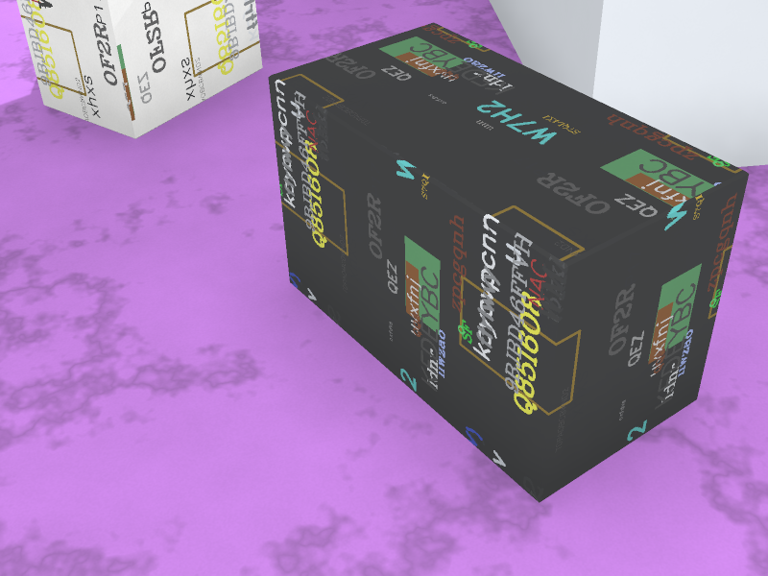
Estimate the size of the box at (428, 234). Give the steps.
Physical size: about 14.3 cm
Edges: (277, 162), (703, 366)
Size in the image = sqrt((703 - 277)^2 + (366 - 162)^2) = 472 px
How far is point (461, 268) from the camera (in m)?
0.248
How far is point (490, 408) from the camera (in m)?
0.263
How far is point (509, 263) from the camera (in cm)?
23.0
